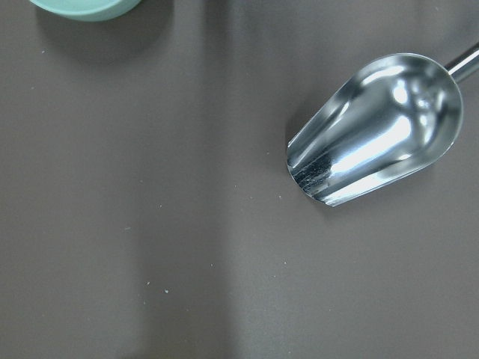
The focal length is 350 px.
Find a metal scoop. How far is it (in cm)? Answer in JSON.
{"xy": [393, 119], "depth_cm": 29.5}
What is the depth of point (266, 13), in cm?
31.8
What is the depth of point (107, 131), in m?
0.33
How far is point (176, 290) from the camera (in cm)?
33.0
